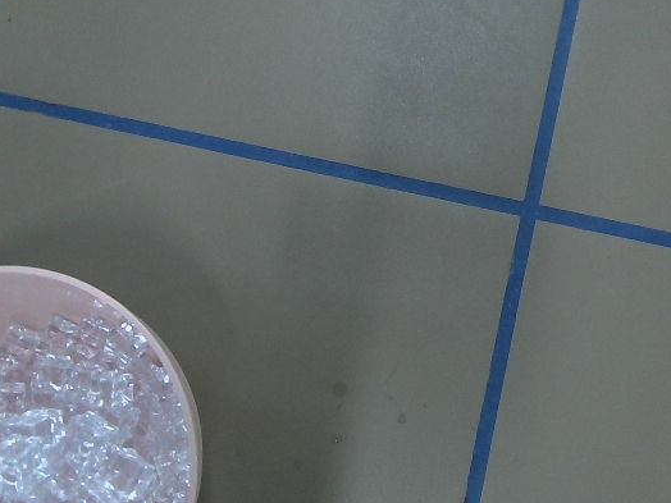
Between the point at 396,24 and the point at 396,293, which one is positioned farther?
the point at 396,24

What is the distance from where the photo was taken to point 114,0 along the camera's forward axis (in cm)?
42.8

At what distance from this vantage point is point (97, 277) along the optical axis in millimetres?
399

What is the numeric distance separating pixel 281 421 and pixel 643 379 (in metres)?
0.233

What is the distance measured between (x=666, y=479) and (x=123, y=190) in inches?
15.69

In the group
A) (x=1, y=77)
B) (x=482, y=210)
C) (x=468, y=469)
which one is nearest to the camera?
(x=468, y=469)

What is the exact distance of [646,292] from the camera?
1.244 ft

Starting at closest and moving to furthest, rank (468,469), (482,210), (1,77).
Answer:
(468,469)
(482,210)
(1,77)

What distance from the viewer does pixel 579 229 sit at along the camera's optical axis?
38.7 centimetres

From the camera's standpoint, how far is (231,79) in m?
0.415

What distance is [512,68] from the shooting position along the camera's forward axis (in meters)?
0.406

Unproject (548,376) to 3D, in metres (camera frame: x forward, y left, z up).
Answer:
(0.374, -0.136, -0.080)

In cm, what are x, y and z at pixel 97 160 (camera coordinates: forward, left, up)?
(41.1, 16.3, 6.2)

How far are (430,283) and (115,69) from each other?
26.4cm

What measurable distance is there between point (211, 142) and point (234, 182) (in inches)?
1.27

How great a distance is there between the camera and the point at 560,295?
0.382m

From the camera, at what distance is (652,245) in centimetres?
38.3

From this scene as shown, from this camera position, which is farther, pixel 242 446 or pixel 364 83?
pixel 364 83

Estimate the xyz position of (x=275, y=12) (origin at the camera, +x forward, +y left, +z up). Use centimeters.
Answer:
(42.1, 4.2, 16.8)

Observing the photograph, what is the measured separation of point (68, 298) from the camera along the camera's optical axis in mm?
334

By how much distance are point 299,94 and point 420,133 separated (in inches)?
3.46

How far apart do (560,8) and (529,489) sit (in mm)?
323

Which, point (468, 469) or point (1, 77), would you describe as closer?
point (468, 469)
